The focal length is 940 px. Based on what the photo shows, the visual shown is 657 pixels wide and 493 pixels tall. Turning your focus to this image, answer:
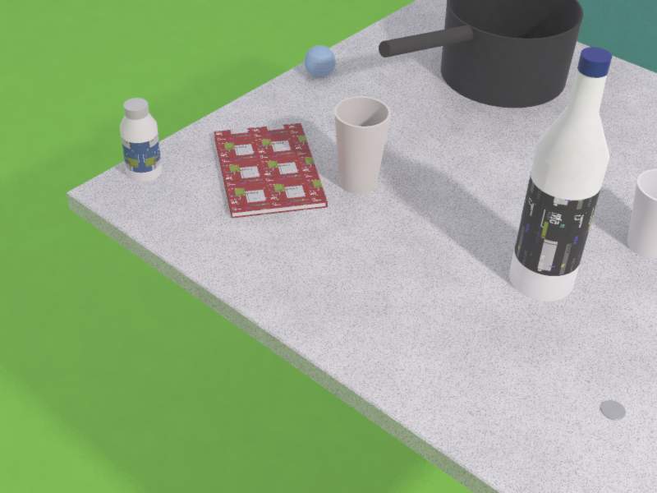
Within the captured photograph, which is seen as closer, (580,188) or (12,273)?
(580,188)

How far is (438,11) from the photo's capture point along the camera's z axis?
1609 mm

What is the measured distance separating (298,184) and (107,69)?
1.631 metres

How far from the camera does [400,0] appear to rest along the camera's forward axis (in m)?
3.051

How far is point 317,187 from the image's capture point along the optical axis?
1.219 metres

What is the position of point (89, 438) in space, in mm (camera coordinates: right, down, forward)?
(-438, 352, 1723)

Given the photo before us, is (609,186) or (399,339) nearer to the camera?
(399,339)

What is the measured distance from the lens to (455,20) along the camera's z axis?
1.359 m

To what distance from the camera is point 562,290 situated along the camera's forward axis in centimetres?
108.1

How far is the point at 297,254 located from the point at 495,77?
1.442 ft

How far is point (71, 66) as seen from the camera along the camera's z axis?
269.0 centimetres

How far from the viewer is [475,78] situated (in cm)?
137.7

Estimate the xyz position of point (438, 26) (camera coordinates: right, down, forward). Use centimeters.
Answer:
(18.5, -36.7, 156.9)

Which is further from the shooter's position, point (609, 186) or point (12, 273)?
point (12, 273)

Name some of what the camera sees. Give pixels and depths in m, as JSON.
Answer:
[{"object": "ball", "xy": [319, 61], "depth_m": 1.404}]

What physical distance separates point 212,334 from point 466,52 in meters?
0.850

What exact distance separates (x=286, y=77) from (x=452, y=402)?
655 mm

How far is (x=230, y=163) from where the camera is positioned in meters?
1.253
